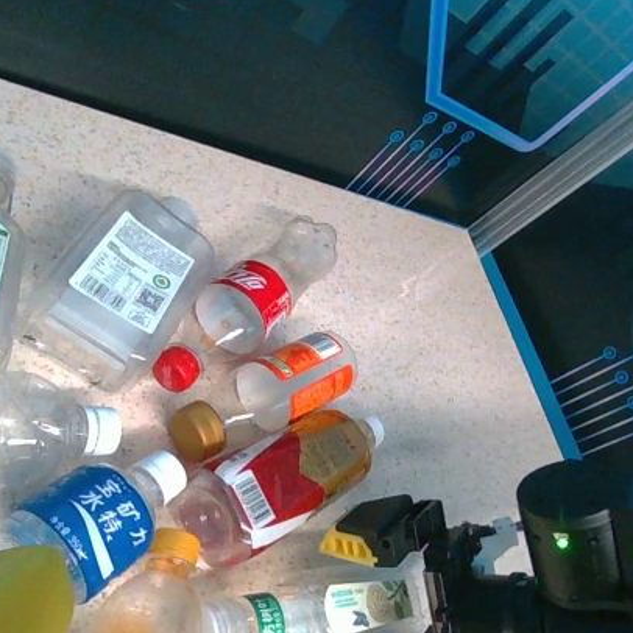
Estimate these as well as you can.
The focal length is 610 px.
The printed label at column 133, row 273: which way does the red label at column 251, row 276 have to move to get there, right or left?
left
Is a 50 cm forward movement of the gripper going to overshoot the red label at column 251, row 276 with the fingertips?
Yes.
